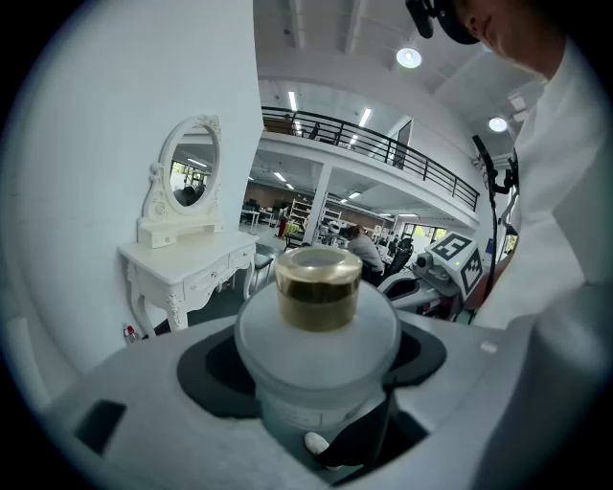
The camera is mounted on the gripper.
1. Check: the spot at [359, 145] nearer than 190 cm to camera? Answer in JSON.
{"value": false}
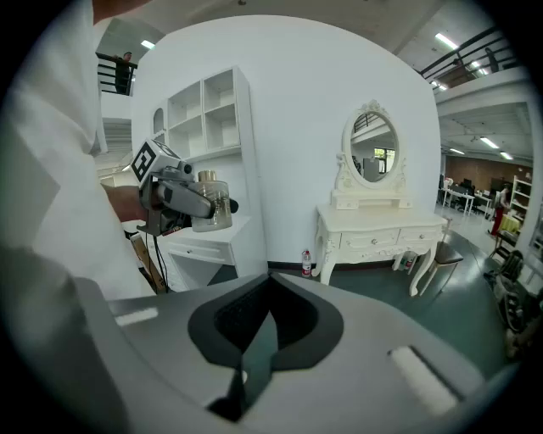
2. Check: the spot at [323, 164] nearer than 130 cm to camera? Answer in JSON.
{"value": true}
